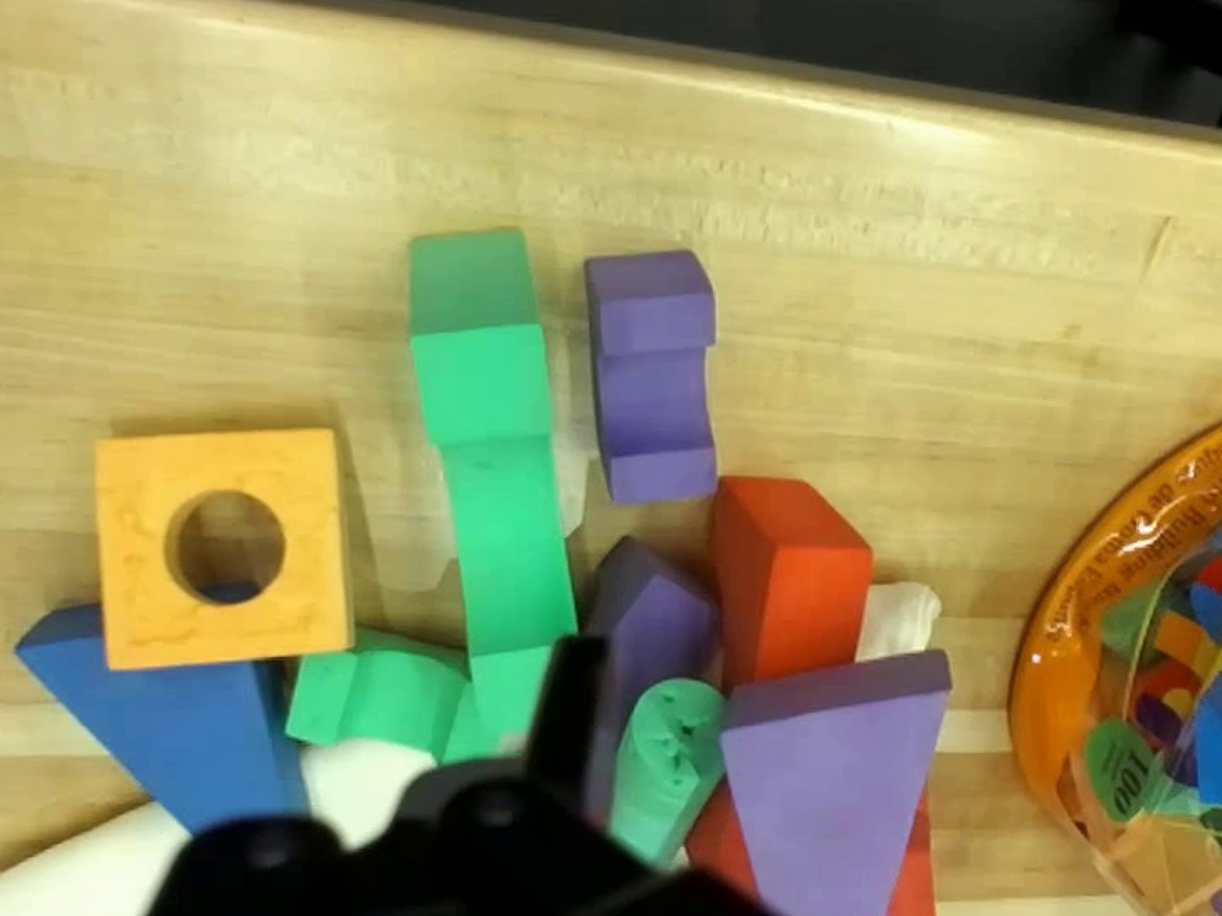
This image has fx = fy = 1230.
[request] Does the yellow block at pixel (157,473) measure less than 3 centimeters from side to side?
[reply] no
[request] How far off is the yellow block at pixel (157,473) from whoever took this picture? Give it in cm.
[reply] 39.6 centimeters
